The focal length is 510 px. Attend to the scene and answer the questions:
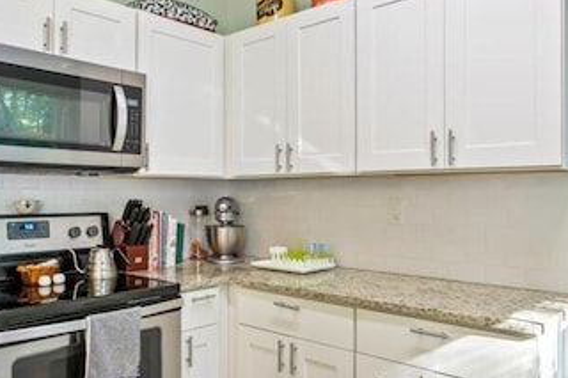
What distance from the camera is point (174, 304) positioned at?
2098mm

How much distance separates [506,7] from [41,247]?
216 centimetres

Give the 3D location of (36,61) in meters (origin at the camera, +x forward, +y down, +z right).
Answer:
(2.01, -0.50, -0.98)

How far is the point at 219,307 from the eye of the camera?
7.70 ft

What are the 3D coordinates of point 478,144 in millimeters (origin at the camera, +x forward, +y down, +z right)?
(1939, -166, 726)

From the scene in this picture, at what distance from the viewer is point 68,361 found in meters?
1.76

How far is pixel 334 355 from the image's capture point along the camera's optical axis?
199 cm

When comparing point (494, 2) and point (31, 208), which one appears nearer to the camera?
point (494, 2)

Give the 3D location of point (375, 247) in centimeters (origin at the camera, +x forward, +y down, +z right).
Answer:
(256, 29, 45)

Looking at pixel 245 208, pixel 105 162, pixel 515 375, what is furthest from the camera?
pixel 245 208

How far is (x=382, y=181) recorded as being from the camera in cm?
255

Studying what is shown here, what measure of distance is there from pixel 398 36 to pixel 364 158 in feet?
1.74

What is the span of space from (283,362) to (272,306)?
238 millimetres

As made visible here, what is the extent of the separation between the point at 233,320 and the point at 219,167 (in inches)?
34.4

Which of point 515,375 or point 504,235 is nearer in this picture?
point 515,375

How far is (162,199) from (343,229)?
1033 millimetres

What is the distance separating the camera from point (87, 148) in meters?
2.18

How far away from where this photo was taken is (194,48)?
8.84 feet

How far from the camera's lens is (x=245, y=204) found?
3161 mm

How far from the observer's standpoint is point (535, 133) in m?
1.81

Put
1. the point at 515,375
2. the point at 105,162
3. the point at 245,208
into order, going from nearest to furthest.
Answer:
the point at 515,375 → the point at 105,162 → the point at 245,208

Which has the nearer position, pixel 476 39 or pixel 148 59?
pixel 476 39

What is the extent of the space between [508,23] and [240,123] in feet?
4.62
